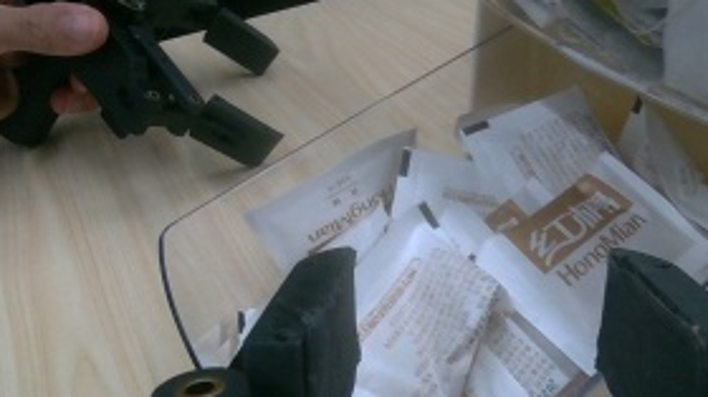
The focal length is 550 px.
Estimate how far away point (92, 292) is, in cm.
23.0
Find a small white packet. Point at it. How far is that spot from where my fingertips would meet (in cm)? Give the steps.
Where the fingertips would meet: at (472, 282), depth ≈ 11.2 cm
Small white packet: at (304, 218), depth ≈ 19.7 cm
Forward = object depth − fingertip depth = 19.7 − 11.2 = 8.5 cm
Right of the fingertips ≈ -5.3 cm
Down from the fingertips ≈ -1.8 cm
Total distance = √(forward² + right² + down²) = √(8.5² + (-5.3)² + (-1.8)²) = 10.2 cm
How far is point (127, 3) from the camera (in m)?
0.246
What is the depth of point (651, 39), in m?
0.137
